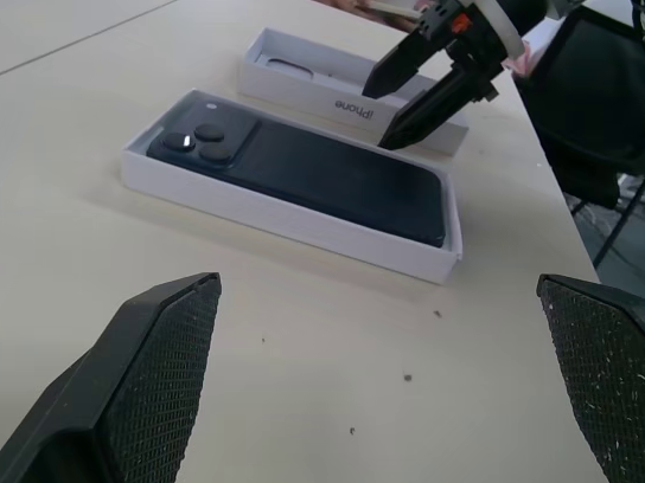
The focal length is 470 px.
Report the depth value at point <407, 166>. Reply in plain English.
Looking through the camera, point <407, 166> is about 28.5 cm away.
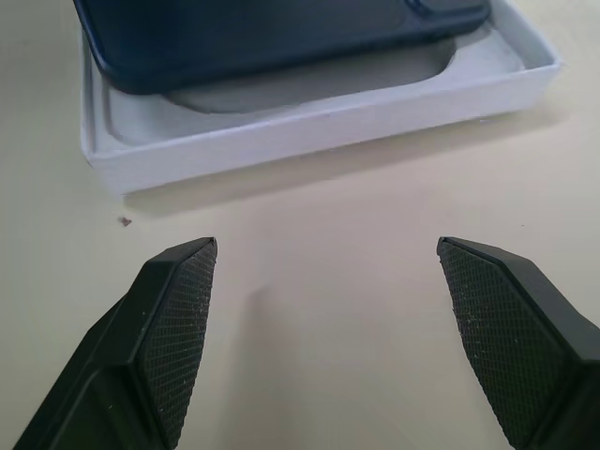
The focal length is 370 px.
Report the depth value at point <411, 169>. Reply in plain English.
Looking through the camera, point <411, 169> is about 15.5 cm away.
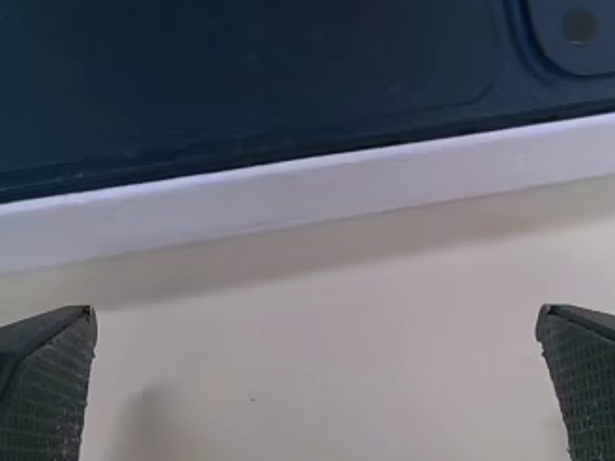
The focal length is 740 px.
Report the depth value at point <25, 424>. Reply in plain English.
Looking through the camera, point <25, 424> is about 7.0 cm away.
